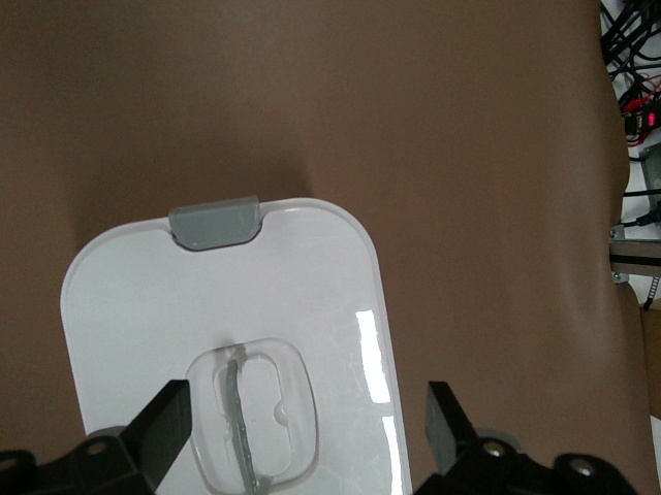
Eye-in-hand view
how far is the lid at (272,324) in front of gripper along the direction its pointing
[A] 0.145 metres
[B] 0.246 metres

[A]

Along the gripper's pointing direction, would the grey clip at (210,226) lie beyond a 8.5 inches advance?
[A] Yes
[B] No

[B]

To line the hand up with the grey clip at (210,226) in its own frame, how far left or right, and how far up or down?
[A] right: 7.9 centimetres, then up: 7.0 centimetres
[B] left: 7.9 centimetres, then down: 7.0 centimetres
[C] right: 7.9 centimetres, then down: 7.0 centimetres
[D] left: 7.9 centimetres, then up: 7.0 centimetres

[D]

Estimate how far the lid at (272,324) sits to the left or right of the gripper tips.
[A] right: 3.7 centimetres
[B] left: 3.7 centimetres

[B]

